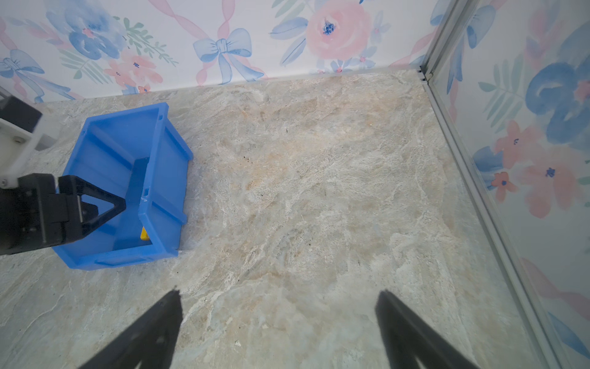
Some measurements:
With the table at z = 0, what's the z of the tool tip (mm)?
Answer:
240
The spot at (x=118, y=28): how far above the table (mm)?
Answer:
137
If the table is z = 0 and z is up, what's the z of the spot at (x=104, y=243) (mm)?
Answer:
19
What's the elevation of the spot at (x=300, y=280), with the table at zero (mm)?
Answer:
0
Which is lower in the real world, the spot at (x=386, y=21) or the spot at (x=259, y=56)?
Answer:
spot at (x=259, y=56)
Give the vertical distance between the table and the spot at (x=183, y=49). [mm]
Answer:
78
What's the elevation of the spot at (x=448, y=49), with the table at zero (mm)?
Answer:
31
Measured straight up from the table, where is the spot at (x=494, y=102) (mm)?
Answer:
44
